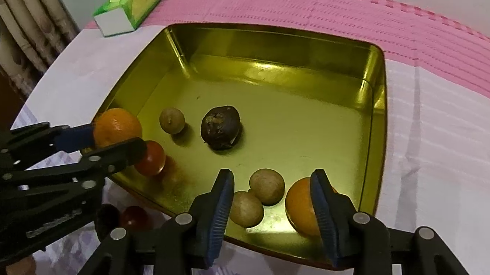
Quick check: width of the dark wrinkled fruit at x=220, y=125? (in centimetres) It's about 3.5 centimetres across.
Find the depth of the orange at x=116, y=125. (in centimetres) Estimated at 13.8 centimetres.
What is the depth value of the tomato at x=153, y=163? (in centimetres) Somewhere near 16.7 centimetres.
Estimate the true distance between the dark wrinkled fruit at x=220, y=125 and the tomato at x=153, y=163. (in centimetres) My estimate is 6.6 centimetres.
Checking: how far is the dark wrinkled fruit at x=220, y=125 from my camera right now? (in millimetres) 180 millimetres from the camera.
